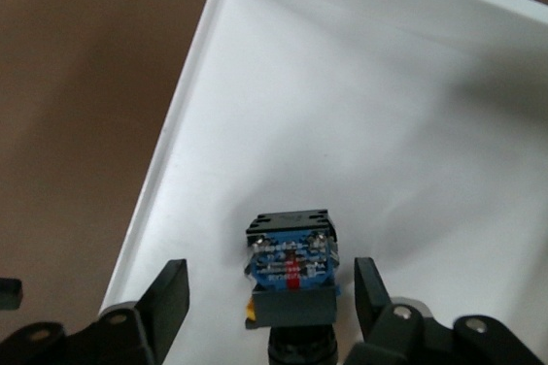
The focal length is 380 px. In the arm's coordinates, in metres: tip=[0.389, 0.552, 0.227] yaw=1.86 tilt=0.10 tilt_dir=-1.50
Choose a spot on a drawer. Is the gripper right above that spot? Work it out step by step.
Drawer: pixel (303, 144)
Where the gripper would land: (270, 272)
Gap right in the image ≈ 0.013 m
Gap up in the image ≈ 0.055 m
Image right, in the arm's axes = (cos(yaw), sin(yaw)) = (cos(1.86), sin(1.86)) = (-0.285, 0.958)
Image up, in the arm's axes = (-sin(yaw), cos(yaw)) = (-0.958, -0.285)
Move = gap right × image right + gap up × image up = 0.013 × (-0.285, 0.958) + 0.055 × (-0.958, -0.285) = (-0.056, -0.003) m
Target = tip + move = (0.389, 0.552) + (-0.056, -0.003) = (0.333, 0.549) m
Length of the move = √((-0.056)² + (-0.003)²) = 0.056 m
Lined up (within 0.02 m)? 0.056 ≥ 0.02, so no
